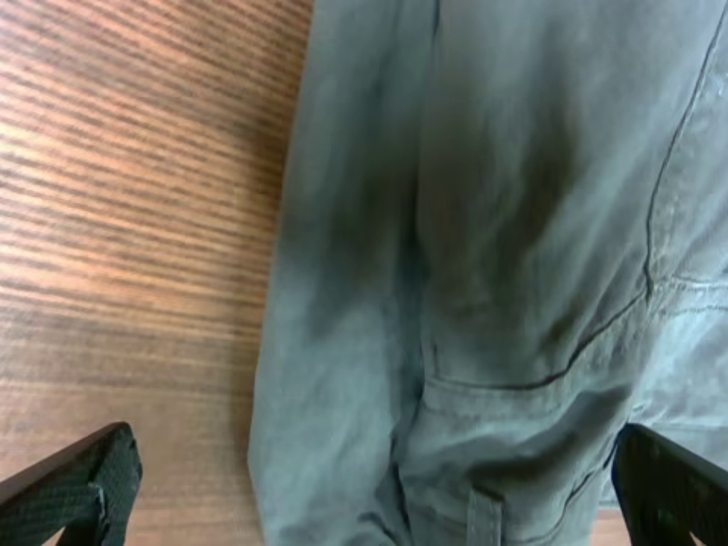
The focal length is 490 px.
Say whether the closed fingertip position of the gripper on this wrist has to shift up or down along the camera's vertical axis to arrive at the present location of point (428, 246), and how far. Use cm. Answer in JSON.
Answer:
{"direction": "up", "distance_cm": 4.1}

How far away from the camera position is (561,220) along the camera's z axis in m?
0.137

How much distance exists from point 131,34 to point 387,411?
11.9cm

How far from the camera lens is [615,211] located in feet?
0.484

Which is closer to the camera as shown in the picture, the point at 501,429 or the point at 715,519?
the point at 715,519

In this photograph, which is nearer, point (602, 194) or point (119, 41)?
point (119, 41)

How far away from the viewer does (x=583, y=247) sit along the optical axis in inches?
5.73

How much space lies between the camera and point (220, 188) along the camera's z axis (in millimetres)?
111

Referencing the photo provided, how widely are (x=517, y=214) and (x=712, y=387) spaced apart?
0.584ft

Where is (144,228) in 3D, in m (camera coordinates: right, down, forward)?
(-0.048, -0.010, 0.108)

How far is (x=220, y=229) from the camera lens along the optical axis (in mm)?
115

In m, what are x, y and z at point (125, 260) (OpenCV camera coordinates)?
(-0.053, -0.003, 0.110)

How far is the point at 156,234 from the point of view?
11.0 cm

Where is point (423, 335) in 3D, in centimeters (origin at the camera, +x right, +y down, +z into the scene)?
(1.8, 1.9, 14.5)

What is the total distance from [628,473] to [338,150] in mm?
89

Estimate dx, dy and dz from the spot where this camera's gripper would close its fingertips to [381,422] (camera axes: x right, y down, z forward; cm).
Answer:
(0.3, 1.3, 6.0)

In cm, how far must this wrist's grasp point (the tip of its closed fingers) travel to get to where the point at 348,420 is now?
5.6

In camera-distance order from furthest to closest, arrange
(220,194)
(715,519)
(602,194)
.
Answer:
(602,194)
(220,194)
(715,519)

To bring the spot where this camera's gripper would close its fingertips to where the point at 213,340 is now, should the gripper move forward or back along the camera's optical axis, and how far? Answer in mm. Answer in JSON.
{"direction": "forward", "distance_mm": 33}

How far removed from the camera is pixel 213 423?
5.56 inches

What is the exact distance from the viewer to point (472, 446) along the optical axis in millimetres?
158

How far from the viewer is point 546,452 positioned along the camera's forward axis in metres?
0.164

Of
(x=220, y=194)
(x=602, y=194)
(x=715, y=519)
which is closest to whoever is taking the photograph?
(x=715, y=519)

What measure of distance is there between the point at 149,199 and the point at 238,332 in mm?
42

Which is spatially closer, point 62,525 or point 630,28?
point 62,525

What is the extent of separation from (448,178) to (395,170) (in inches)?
0.53

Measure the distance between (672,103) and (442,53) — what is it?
80mm
